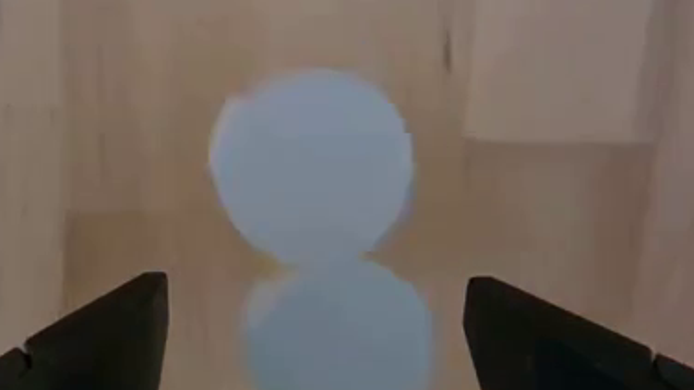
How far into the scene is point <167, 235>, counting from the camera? 136 millimetres.
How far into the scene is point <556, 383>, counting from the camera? 83 millimetres.
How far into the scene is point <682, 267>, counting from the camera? 158 millimetres.
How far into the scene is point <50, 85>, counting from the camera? 127 millimetres.
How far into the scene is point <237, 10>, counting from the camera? 131 millimetres.
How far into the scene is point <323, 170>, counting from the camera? 77 millimetres.
